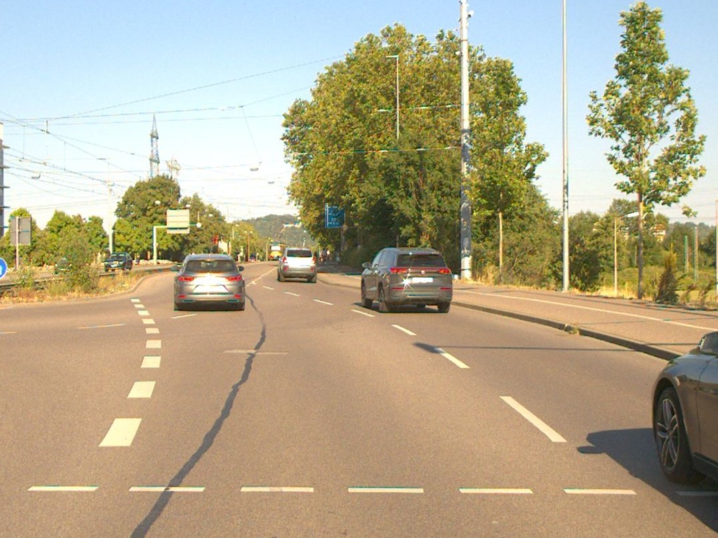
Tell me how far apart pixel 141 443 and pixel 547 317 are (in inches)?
641

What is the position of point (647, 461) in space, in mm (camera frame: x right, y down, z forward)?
(2168, 1375, 8217)

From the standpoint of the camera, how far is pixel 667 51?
3229cm

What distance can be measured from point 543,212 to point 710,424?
186 ft

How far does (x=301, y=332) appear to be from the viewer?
2100 cm

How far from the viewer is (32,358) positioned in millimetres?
15910

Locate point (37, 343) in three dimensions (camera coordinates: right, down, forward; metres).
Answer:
(-5.52, 1.22, 18.49)

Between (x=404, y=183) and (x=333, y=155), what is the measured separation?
34.0ft

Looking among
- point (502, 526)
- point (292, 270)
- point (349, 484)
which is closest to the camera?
point (502, 526)

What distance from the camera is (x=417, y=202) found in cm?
5941

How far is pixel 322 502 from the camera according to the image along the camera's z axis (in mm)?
6834

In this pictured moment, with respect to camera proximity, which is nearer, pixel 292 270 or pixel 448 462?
pixel 448 462

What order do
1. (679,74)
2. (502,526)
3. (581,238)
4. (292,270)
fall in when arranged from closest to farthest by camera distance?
1. (502,526)
2. (679,74)
3. (581,238)
4. (292,270)

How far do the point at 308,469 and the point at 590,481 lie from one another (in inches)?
78.1

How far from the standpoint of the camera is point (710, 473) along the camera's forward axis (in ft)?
23.0

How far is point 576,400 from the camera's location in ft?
38.1

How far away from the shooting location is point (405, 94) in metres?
63.8

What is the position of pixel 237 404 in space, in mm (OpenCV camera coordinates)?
(-1257, 1334, 11175)

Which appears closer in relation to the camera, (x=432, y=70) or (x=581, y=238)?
(x=581, y=238)

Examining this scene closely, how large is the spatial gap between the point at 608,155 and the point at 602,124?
3.97ft

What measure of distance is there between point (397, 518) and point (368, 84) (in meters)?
58.1

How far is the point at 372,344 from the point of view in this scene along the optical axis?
1855 centimetres

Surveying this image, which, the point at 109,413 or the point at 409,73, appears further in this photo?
the point at 409,73
